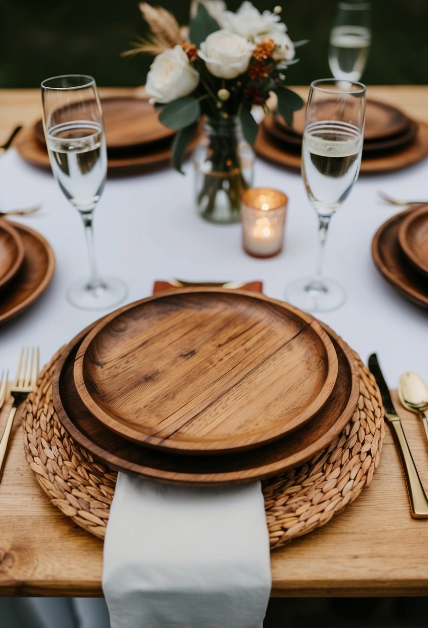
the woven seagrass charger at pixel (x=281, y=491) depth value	72 cm
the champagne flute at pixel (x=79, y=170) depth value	92 cm
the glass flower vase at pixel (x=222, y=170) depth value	111 cm
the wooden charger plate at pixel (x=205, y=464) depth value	71 cm
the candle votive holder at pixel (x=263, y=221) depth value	102 cm
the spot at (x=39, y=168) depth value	127 cm
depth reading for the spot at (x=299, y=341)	81 cm
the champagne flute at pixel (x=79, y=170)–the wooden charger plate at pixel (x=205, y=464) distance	38 cm
